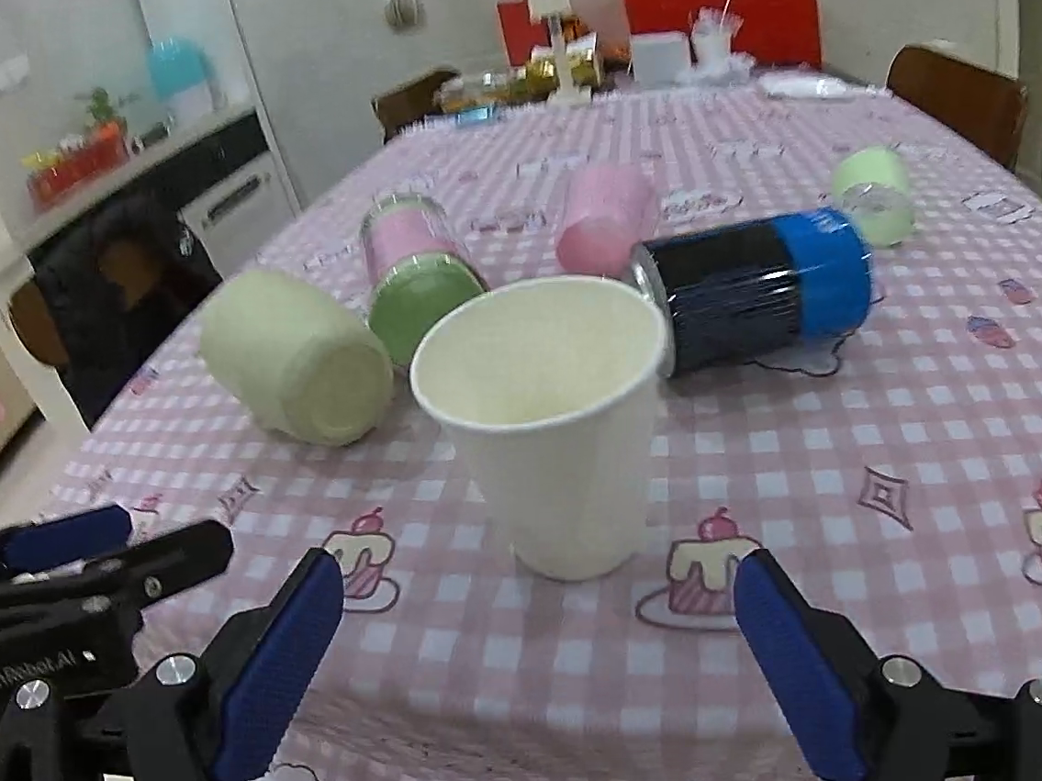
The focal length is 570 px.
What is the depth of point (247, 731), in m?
0.066
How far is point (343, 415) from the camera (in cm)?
26.1
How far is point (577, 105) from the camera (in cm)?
79.8
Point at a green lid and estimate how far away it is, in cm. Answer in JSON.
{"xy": [423, 289], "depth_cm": 28.3}
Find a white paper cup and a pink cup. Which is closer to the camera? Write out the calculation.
White paper cup: pixel (540, 384), depth ≈ 18.8 cm
Pink cup: pixel (611, 211), depth ≈ 31.4 cm
Comparison: 18.8 < 31.4
Closer to the camera: white paper cup
